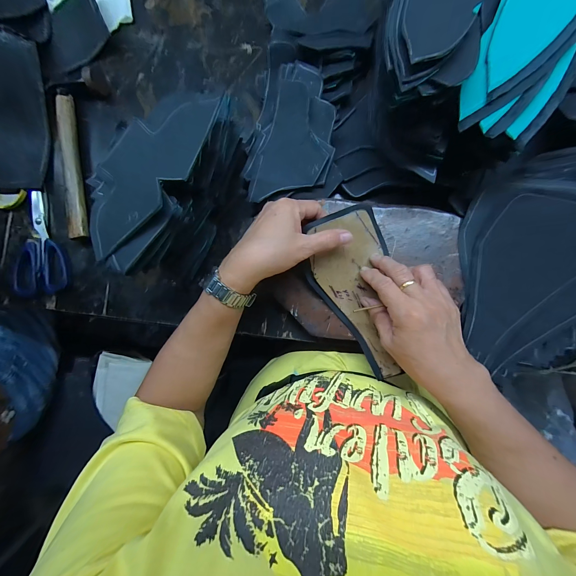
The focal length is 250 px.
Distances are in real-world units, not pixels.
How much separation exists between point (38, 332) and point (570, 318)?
87.4 cm

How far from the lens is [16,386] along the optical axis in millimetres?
516

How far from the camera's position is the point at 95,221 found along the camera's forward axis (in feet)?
0.841

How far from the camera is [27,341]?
52.8 centimetres

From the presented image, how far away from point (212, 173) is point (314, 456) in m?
0.306

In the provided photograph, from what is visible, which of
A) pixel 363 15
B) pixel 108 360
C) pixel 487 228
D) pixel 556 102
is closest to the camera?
pixel 556 102

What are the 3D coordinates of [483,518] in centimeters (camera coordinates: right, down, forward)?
(12.6, 14.8, 16.1)

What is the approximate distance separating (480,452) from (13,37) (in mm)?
736

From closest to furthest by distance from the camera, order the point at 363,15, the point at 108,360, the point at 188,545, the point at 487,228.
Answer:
the point at 188,545
the point at 487,228
the point at 363,15
the point at 108,360

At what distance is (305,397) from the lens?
251mm

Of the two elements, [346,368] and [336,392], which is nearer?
[336,392]

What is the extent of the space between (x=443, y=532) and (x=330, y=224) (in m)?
0.272

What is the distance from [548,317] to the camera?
0.279 meters

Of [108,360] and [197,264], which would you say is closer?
[197,264]

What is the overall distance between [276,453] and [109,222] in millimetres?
265

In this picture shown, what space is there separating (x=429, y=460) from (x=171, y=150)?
35.8 cm

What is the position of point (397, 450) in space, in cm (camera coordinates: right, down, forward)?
(9.0, 13.3, 20.4)

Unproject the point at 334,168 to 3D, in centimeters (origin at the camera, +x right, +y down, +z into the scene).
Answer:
(5.9, -15.3, 31.9)

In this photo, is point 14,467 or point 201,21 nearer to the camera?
point 201,21

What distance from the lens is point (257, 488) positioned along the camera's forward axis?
0.569 feet

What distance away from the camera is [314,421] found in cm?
22.4

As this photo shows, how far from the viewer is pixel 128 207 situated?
0.250m

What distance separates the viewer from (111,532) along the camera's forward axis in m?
0.171
